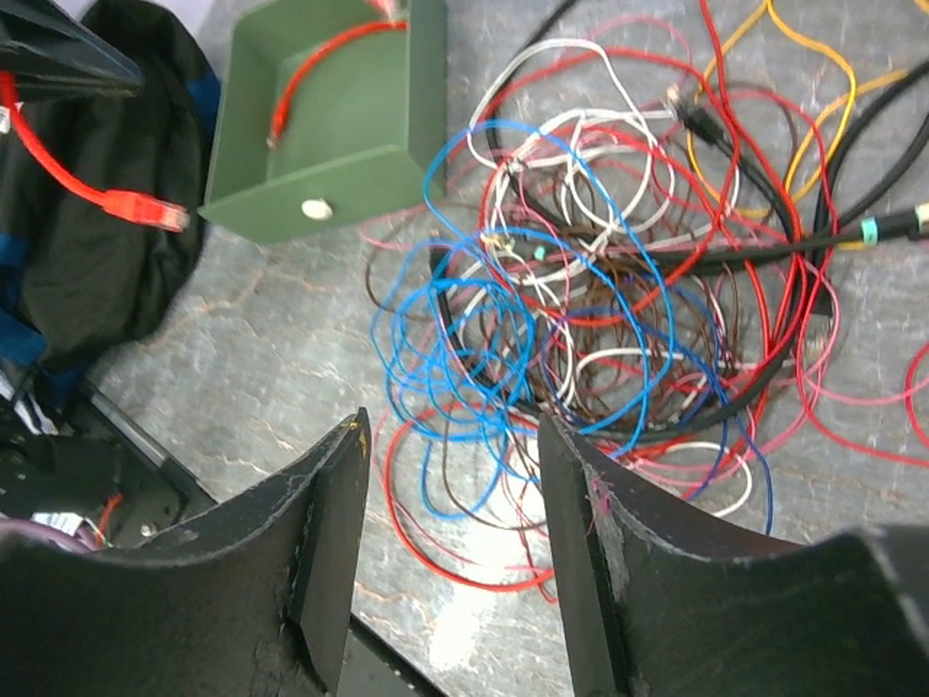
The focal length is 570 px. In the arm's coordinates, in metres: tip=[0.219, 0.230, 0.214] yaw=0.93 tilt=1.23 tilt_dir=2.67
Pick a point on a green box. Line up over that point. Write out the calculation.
Green box: pixel (363, 138)
Where the gripper would land: (610, 486)
Offset right in the image ≈ -0.172 m
Offset up in the image ≈ 0.287 m
Image right, in the arm's axes = (cos(yaw), sin(yaw)) = (cos(0.93), sin(0.93)) = (0.598, 0.802)
Image up, in the arm's axes = (-sin(yaw), cos(yaw)) = (-0.802, 0.598)
Move = offset right * image right + offset up * image up = -0.172 * (0.598, 0.802) + 0.287 * (-0.802, 0.598) = (-0.333, 0.034) m
Goal = tip + move = (0.219, 0.230) + (-0.333, 0.034) = (-0.114, 0.264) m
Distance to move = sqrt((-0.333)^2 + 0.034^2) = 0.335 m
Lined up to begin with (within 0.02 m)? 0.335 >= 0.02, so no
